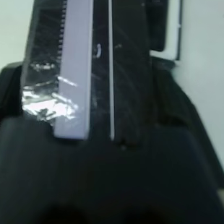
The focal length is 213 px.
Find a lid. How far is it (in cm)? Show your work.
Location: (87, 64)
Edge pixels: (27, 52), (149, 54)
Size in pixels = sqrt((149 - 27)^2 + (54 - 52)^2) = 122 px
Physical size ≈ 5.2 cm
Depth = focal length * physical size / size in pixels = 213 * 5.2 / 122 = 9.1 cm
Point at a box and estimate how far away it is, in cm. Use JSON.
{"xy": [159, 0], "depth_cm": 16.2}
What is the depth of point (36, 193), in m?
0.043
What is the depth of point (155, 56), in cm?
14.1
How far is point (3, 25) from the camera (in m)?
0.177
